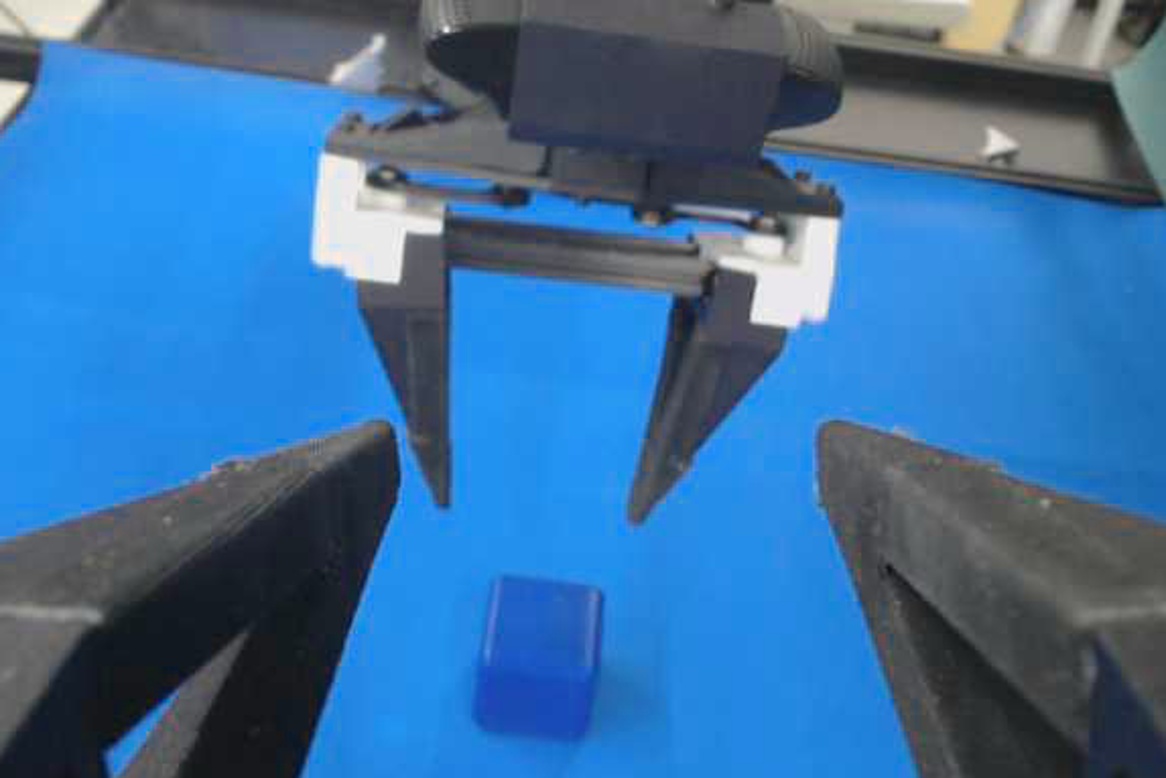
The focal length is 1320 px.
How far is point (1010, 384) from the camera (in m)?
0.653
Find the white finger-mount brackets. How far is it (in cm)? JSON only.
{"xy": [372, 222], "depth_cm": 31.2}
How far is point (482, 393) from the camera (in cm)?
59.2
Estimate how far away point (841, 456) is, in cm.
14.8
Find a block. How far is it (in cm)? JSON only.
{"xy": [537, 655], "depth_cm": 43.4}
